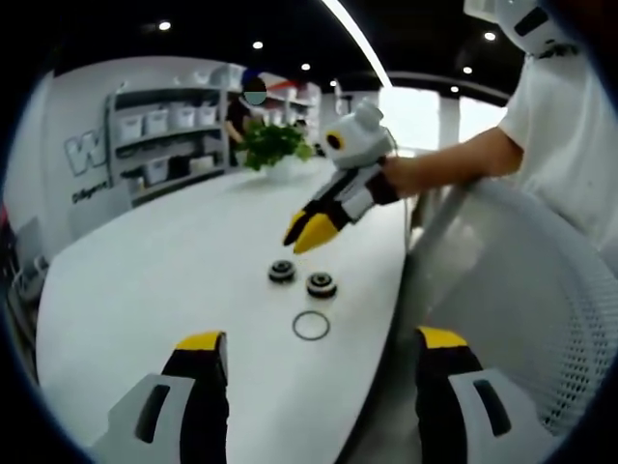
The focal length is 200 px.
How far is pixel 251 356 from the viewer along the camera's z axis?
0.609ft

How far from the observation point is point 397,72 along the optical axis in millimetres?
3162

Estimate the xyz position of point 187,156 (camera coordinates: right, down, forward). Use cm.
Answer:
(-176.2, -111.7, 227.3)

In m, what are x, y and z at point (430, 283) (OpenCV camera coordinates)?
(0.162, 0.066, 0.254)

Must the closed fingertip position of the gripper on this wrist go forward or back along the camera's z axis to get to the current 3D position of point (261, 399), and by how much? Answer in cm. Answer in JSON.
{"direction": "forward", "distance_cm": 2.6}

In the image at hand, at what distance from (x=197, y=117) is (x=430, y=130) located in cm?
487.1

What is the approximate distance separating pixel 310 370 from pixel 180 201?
0.889 metres

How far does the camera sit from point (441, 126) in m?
3.788

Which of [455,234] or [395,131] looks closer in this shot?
[455,234]

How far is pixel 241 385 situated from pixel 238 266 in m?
0.214

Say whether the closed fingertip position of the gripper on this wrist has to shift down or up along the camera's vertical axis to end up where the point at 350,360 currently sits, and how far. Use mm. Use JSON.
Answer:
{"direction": "down", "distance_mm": 68}

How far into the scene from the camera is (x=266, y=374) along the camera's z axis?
0.167 metres

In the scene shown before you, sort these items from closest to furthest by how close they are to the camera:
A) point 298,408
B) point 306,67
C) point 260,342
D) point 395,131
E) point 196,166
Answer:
point 298,408, point 260,342, point 196,166, point 306,67, point 395,131

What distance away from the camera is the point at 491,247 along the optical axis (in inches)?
6.36

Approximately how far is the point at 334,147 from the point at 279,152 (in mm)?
676

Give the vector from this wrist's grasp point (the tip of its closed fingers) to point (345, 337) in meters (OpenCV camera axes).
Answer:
(0.030, 0.054, 0.094)

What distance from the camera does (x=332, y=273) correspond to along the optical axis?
31.8cm

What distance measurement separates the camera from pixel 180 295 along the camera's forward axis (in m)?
0.260

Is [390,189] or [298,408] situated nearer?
[298,408]

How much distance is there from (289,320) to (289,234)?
105 mm

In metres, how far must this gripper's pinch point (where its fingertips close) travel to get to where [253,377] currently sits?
0.114

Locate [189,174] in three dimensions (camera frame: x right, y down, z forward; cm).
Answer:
(-145.9, -72.7, 197.9)

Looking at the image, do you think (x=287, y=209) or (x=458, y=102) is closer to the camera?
(x=287, y=209)

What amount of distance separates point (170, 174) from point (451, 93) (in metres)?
5.921

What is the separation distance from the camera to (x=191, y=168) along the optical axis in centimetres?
204.1

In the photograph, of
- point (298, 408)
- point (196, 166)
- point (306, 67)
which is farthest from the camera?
point (306, 67)

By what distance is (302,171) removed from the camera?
46.53 inches
